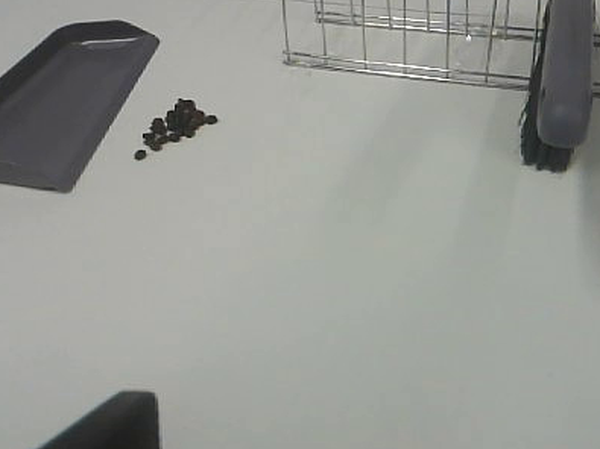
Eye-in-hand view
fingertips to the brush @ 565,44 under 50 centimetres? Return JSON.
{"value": true}

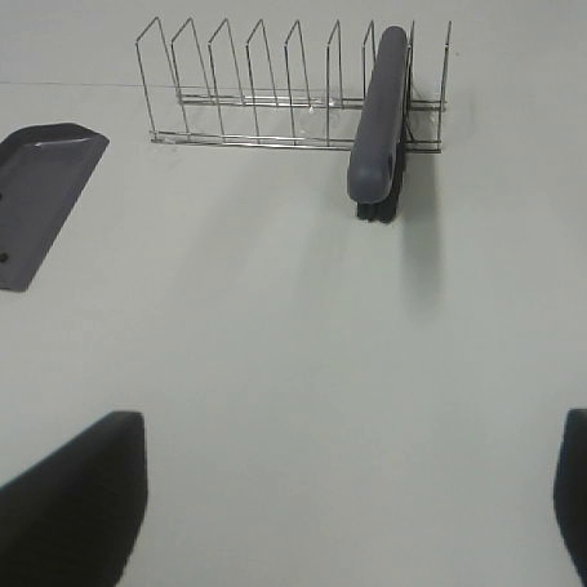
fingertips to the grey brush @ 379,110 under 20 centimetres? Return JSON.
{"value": false}

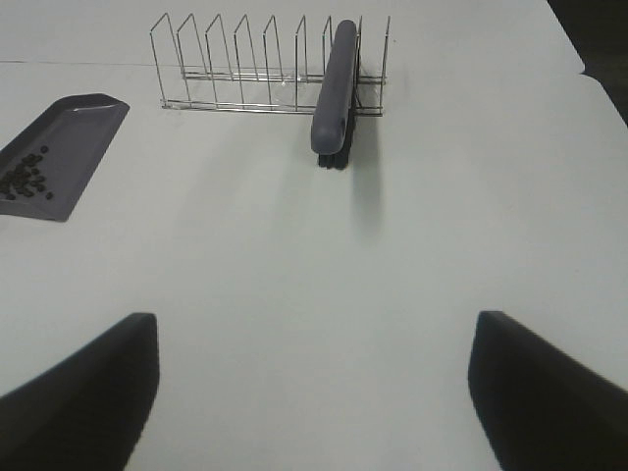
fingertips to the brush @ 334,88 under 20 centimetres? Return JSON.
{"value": false}

